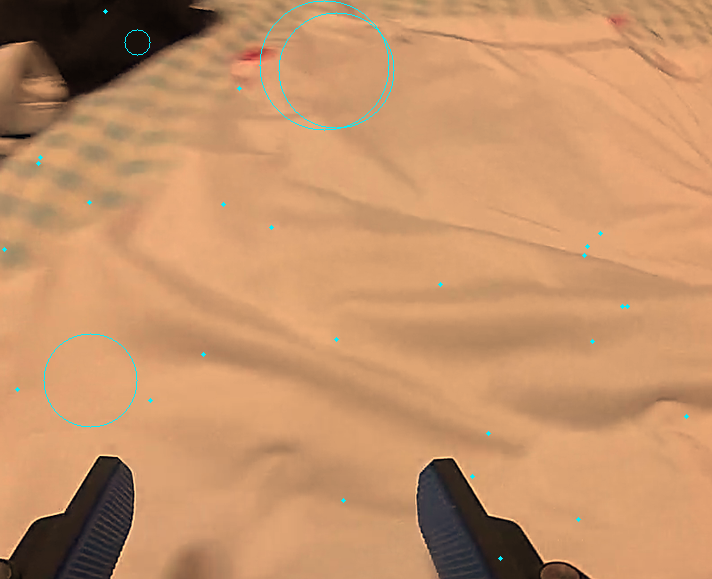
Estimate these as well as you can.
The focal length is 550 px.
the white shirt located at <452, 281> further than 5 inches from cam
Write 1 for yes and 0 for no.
1
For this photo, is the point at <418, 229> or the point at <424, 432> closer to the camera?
point at <424, 432>
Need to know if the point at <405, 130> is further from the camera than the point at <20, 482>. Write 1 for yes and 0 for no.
1
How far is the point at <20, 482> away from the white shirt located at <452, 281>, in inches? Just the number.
6.7
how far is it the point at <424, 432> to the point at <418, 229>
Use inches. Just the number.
3.7
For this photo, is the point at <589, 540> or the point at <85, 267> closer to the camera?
point at <589, 540>
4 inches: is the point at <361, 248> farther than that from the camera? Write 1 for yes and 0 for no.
1
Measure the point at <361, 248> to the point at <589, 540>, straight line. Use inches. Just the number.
5.4
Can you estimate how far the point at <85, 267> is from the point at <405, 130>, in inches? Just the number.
6.8
